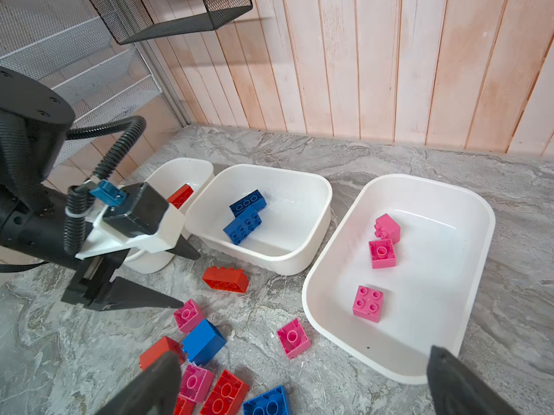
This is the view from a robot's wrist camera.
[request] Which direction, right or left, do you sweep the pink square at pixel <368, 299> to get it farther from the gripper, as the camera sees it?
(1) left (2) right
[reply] (2)
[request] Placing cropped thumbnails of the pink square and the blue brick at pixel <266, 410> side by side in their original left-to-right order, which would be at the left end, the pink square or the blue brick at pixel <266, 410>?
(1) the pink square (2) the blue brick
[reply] (2)
